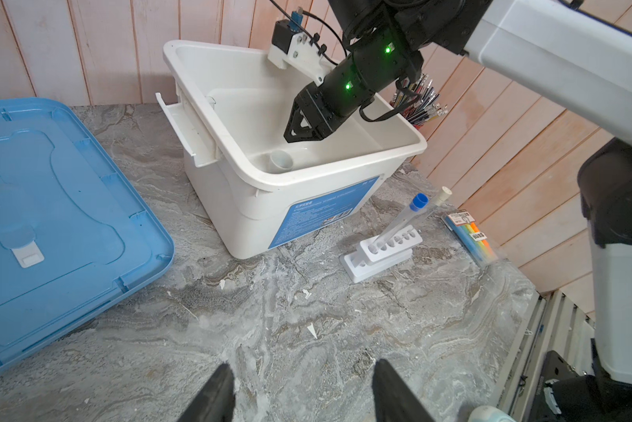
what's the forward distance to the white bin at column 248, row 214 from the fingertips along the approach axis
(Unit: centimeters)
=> 19.9 cm
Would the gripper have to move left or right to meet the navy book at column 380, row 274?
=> Not in frame
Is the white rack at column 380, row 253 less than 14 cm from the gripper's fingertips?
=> No
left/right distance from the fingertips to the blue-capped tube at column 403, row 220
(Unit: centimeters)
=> Right: 13.6 cm
